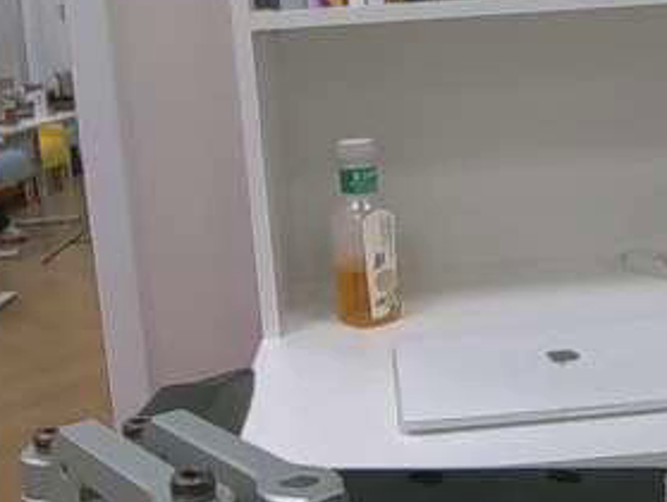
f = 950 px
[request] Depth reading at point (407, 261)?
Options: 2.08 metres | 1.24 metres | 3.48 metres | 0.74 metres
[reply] 1.24 metres
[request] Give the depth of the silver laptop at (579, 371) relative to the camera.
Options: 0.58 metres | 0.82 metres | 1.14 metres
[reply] 0.82 metres
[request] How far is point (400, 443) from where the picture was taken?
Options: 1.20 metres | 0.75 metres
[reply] 0.75 metres
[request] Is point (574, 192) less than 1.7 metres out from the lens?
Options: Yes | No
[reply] Yes
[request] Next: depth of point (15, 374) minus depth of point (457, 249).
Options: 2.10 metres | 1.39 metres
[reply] 2.10 metres
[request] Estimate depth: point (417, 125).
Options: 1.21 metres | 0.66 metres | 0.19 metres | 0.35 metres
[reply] 1.21 metres
